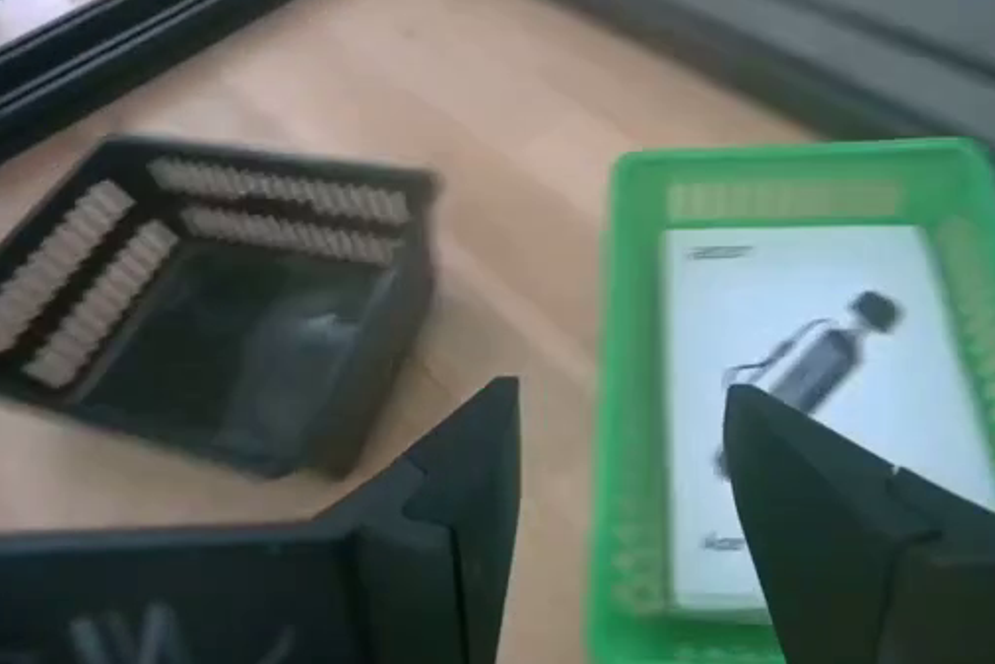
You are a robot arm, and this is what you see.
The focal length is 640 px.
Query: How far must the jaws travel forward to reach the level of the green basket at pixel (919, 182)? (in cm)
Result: around 11 cm
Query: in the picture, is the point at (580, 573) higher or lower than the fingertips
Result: lower
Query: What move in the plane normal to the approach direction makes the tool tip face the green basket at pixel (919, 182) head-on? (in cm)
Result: right: 10 cm, up: 2 cm
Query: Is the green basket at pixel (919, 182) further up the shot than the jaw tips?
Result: yes
